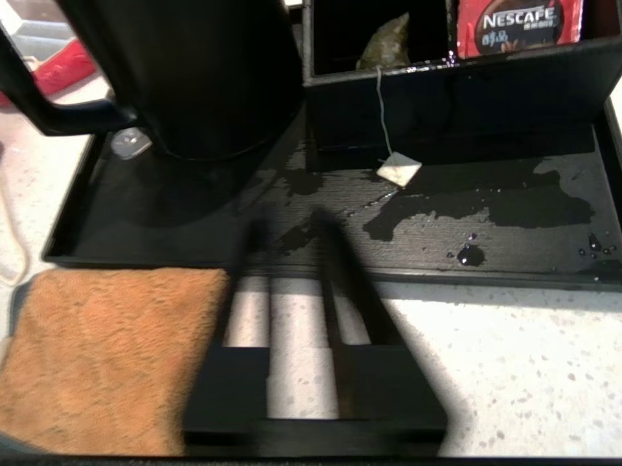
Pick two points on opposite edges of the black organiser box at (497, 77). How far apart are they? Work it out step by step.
Physical span: about 16.6 cm
Opposite edges: (304, 77), (620, 77)
Span in the image = 620 - 304 = 316 px
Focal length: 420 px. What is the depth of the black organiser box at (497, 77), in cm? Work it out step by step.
Distance from the camera = focal length * physical span / span in the image = 420 * 16.6 / 316 = 22.1 cm
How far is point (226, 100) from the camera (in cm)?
27.3
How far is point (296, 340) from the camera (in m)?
0.25
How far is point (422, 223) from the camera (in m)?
0.26
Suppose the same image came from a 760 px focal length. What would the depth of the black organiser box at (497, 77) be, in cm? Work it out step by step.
Distance from the camera = focal length * physical span / span in the image = 760 * 16.6 / 316 = 39.9 cm
